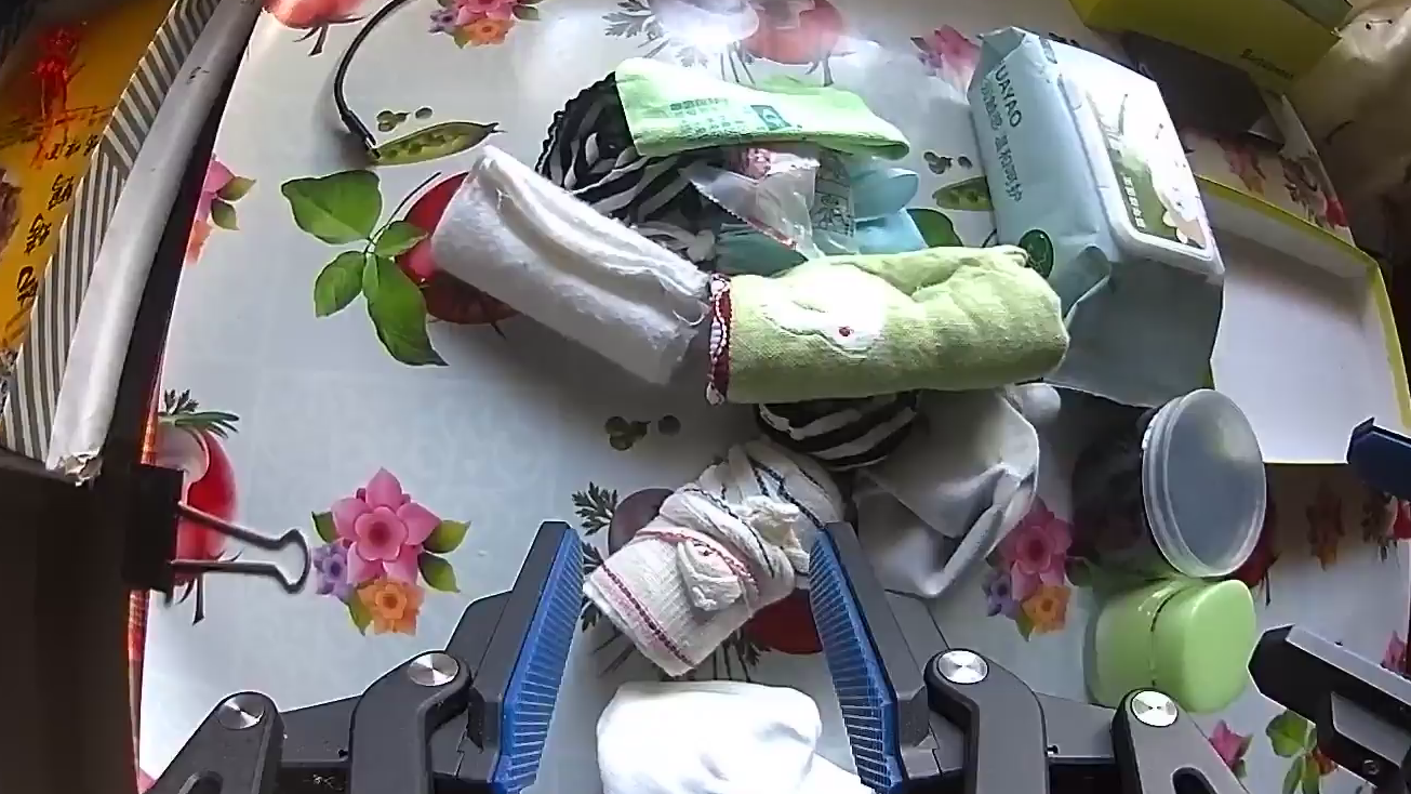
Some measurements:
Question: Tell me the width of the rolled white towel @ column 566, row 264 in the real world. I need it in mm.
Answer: ~42mm

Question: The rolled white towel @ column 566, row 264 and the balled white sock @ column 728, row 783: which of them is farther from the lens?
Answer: the rolled white towel

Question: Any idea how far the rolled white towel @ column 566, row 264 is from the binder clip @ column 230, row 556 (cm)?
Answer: ~16.8cm

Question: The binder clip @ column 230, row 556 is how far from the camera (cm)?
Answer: ~19.8cm

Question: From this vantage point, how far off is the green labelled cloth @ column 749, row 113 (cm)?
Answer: ~22.1cm

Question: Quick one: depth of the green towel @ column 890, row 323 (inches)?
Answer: ~7.3in

